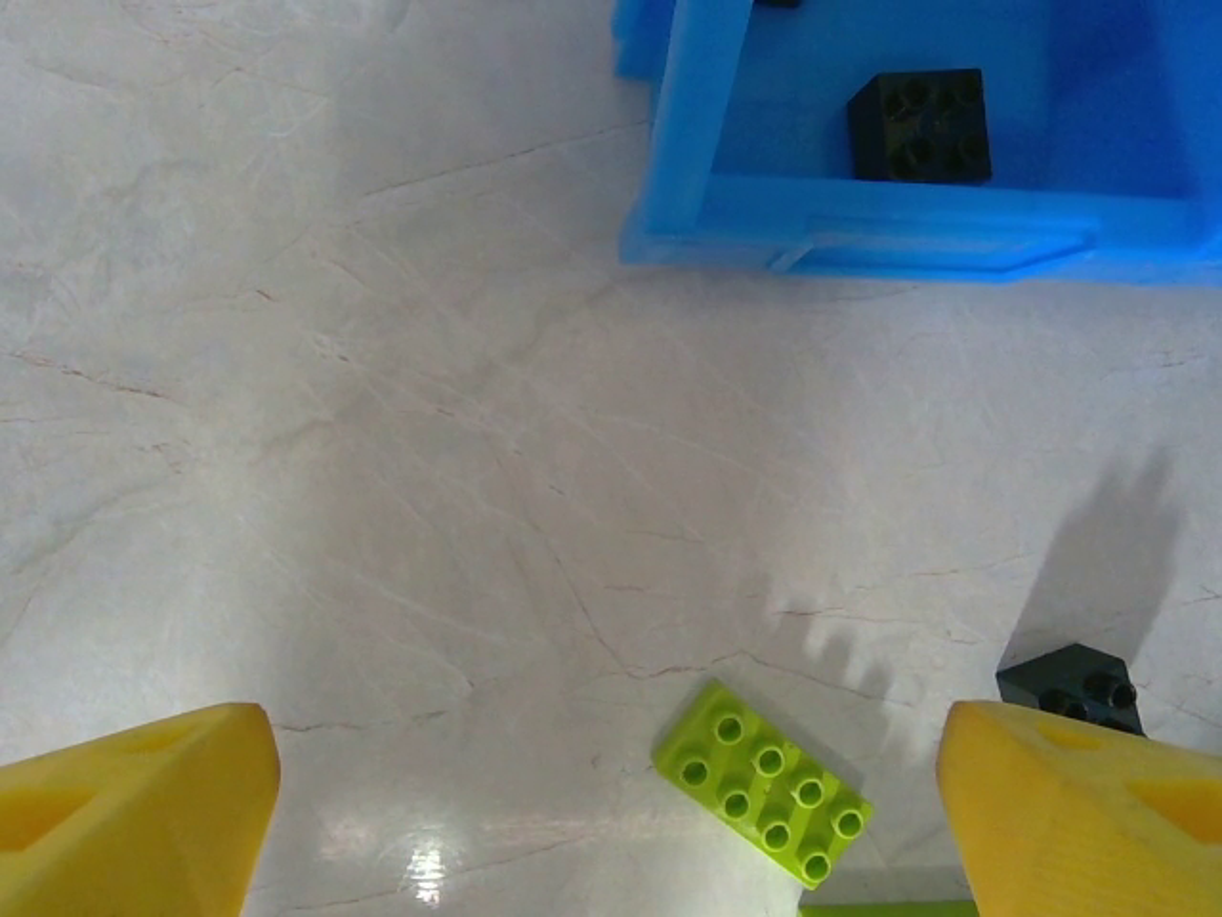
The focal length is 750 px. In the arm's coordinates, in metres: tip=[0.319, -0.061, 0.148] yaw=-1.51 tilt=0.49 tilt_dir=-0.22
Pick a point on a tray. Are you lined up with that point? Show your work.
Tray: at (860, 211)
Where the gripper would land: (537, 588)
Error right in the picture: about 0.072 m
Error up in the picture: about 0.095 m
Picture right, in the arm's axes = (cos(yaw), sin(yaw)) = (cos(-1.51), sin(-1.51)) = (0.061, -0.998)
Picture up, in the arm's axes = (-sin(yaw), cos(yaw)) = (0.998, 0.061)
Move = error right * picture right + error up * picture up = 0.072 * (0.061, -0.998) + 0.095 * (0.998, 0.061) = (0.099, -0.066) m
Goal = tip + move = (0.319, -0.061) + (0.099, -0.066) = (0.418, -0.127) m
Length of the move = sqrt(0.099^2 + (-0.066)^2) = 0.119 m
Lined up (within 0.02 m)? 0.119 >= 0.02, so no
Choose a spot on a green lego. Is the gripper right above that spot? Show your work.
Green lego: at (764, 782)
Where the gripper would land: (537, 588)
Error right in the picture: about 0.067 m
Error up in the picture: about -0.058 m
Picture right, in the arm's axes = (cos(yaw), sin(yaw)) = (cos(-1.51), sin(-1.51)) = (0.061, -0.998)
Picture up, in the arm's axes = (-sin(yaw), cos(yaw)) = (0.998, 0.061)
Move = error right * picture right + error up * picture up = 0.067 * (0.061, -0.998) + (-0.058) * (0.998, 0.061) = (-0.054, -0.070) m
Goal = tip + move = (0.319, -0.061) + (-0.054, -0.070) = (0.265, -0.131) m
Length of the move = sqrt((-0.054)^2 + (-0.070)^2) = 0.088 m
Lined up (within 0.02 m)? 0.088 >= 0.02, so no
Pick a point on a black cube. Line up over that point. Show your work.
Black cube: at (1074, 690)
Where the gripper would land: (537, 588)
Error right in the picture: about 0.160 m
Error up in the picture: about -0.033 m
Picture right, in the arm's axes = (cos(yaw), sin(yaw)) = (cos(-1.51), sin(-1.51)) = (0.061, -0.998)
Picture up, in the arm's axes = (-sin(yaw), cos(yaw)) = (0.998, 0.061)
Move = error right * picture right + error up * picture up = 0.160 * (0.061, -0.998) + (-0.033) * (0.998, 0.061) = (-0.023, -0.162) m
Goal = tip + move = (0.319, -0.061) + (-0.023, -0.162) = (0.296, -0.223) m
Length of the move = sqrt((-0.023)^2 + (-0.162)^2) = 0.164 m
Lined up before the move (within 0.02 m)? 0.164 >= 0.02, so no
